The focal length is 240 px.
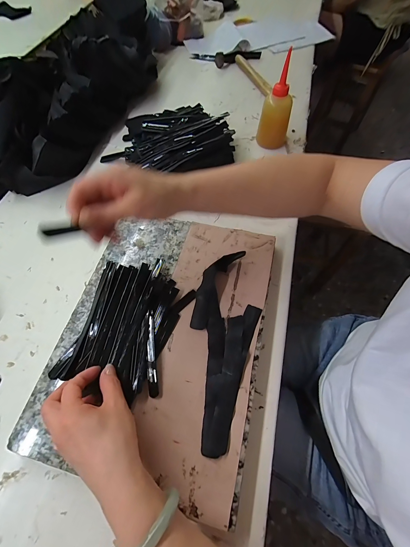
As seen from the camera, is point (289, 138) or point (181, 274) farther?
point (289, 138)

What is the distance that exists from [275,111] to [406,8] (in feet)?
4.13

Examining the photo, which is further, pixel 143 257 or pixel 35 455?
pixel 143 257

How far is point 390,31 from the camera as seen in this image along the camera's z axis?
3.583 ft

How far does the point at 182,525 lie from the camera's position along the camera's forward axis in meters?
0.22

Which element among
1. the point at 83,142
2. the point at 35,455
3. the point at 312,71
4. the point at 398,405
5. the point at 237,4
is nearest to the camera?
the point at 398,405

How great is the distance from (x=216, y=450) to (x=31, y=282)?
38.8cm

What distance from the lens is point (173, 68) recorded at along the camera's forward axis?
0.73 metres

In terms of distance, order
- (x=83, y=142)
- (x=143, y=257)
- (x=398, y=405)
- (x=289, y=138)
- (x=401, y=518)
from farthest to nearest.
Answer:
(x=289, y=138)
(x=83, y=142)
(x=143, y=257)
(x=398, y=405)
(x=401, y=518)

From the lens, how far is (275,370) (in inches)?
13.58

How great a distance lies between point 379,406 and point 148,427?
0.840 ft

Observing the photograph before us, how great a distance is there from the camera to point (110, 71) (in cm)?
55.6

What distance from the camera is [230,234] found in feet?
1.39

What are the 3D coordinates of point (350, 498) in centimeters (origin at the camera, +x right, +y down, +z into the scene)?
(19.4, 30.3, 33.5)

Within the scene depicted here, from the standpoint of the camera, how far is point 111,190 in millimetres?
249

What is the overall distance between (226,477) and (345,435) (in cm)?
18.8

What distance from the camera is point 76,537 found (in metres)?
0.27

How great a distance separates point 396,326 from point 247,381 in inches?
6.90

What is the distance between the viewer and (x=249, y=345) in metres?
0.33

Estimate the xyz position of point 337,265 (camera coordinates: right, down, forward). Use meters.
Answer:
(0.588, -0.036, 1.104)

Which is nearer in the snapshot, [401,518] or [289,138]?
[401,518]

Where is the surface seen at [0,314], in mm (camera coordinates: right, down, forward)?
(-334, 68, 386)

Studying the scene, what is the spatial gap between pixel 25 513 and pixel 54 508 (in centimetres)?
3.3
